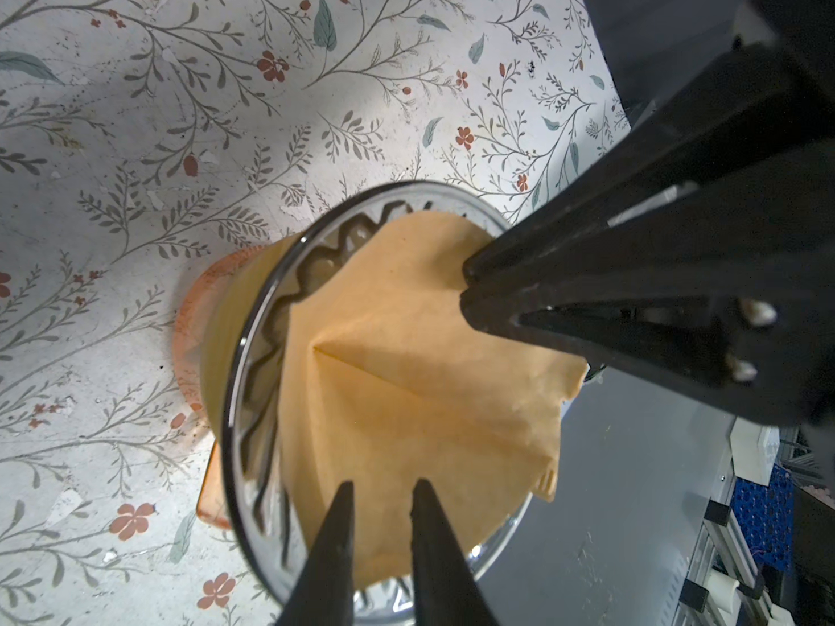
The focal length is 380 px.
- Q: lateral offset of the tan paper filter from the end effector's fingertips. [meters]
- Right 0.012 m
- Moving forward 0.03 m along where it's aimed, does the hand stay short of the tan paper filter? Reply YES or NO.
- YES
